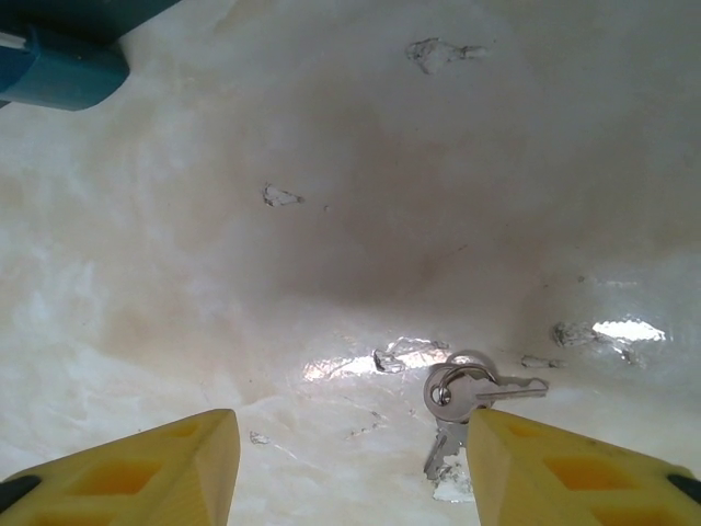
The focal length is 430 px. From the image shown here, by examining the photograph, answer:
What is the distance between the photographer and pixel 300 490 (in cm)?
14.3

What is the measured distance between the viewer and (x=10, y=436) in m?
0.187

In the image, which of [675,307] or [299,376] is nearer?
[675,307]

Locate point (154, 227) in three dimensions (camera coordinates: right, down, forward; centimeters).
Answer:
(-6.0, -1.2, 13.2)

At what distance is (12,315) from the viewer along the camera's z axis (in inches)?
6.46

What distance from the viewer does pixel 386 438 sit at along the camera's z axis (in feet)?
0.416

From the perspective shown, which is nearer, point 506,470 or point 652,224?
point 506,470

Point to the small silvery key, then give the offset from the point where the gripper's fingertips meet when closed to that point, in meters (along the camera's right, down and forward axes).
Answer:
[466,395], offset (0.030, -0.001, 0.021)

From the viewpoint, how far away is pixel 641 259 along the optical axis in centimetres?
9.3

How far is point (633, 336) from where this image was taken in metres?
0.098

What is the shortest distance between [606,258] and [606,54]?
0.042m

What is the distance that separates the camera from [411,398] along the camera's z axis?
121 millimetres

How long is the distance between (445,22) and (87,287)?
5.44 inches

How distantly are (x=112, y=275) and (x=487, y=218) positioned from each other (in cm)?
12.0

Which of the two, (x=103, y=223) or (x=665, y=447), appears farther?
(x=103, y=223)

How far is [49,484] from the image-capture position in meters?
0.062

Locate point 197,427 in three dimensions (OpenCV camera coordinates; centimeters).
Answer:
(-2.9, 3.0, 8.1)
